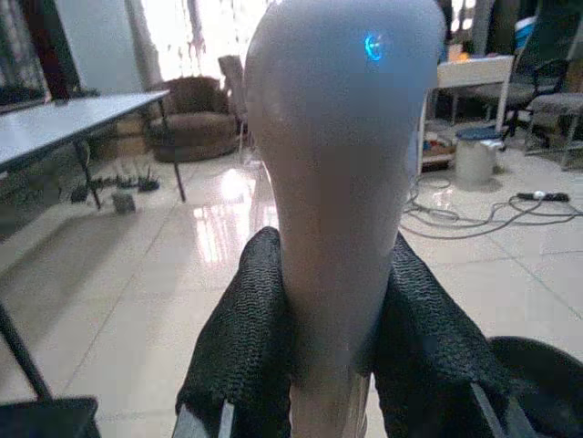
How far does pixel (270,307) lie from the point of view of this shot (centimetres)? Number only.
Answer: 6.3
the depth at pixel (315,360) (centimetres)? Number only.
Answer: 7.1
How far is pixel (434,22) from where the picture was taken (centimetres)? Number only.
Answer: 6.8
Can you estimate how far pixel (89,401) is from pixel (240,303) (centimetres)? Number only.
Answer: 102.0
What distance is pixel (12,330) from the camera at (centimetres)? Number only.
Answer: 91.9
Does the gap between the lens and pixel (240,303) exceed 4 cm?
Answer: Yep.
